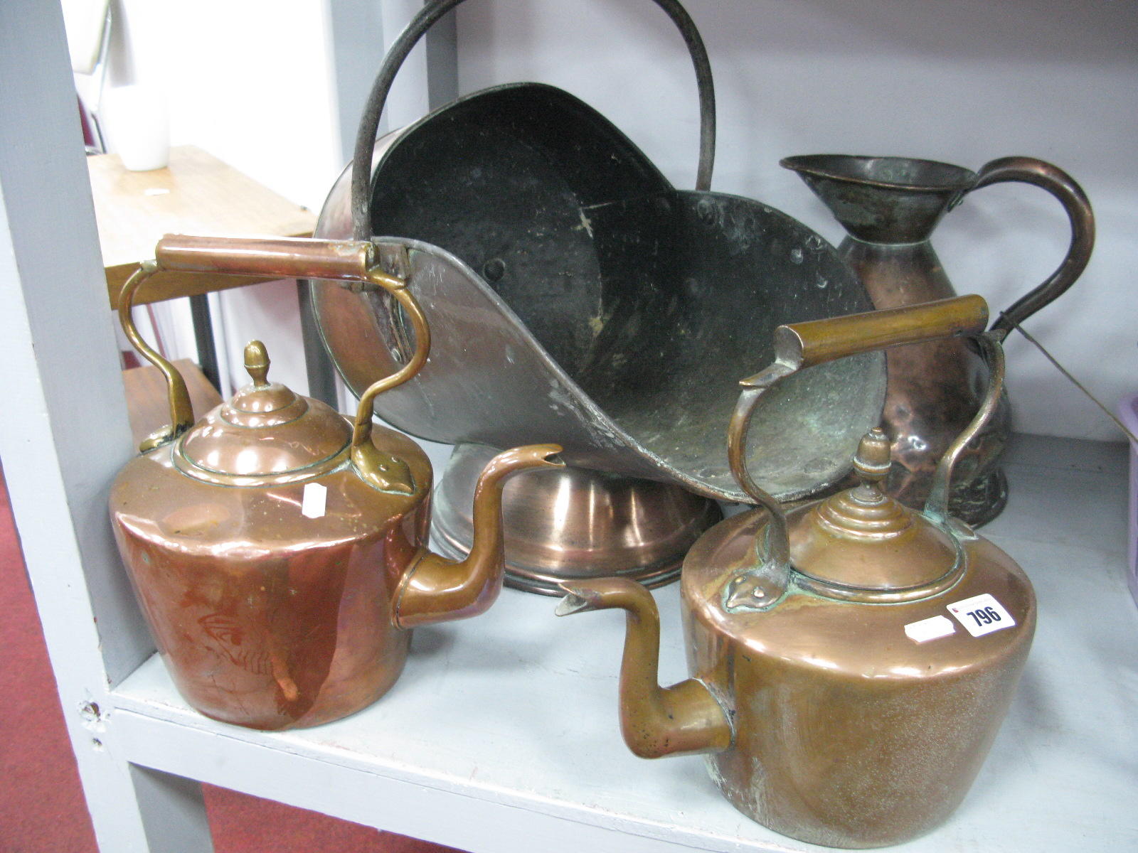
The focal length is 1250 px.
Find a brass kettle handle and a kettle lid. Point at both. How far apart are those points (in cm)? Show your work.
Brass kettle handle: at (282, 266), depth ≈ 72.9 cm
Kettle lid: at (263, 433), depth ≈ 73.8 cm
Gap in the image plane ≈ 9.8 cm
Depth gap = 73.8 - 72.9 = 0.9 cm
Straight-line distance = sqrt(gap in the image plane^2 + depth gap^2) = sqrt(9.8^2 + 0.9^2) = 9.8 cm
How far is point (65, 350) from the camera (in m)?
0.74
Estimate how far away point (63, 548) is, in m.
0.76
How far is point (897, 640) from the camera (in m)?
0.64
